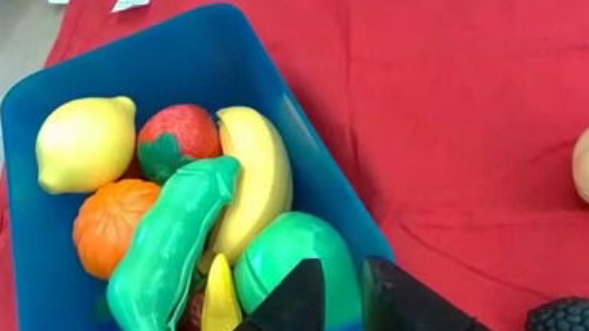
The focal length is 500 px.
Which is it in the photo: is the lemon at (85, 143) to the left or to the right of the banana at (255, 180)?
left
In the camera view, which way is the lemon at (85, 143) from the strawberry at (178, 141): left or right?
left
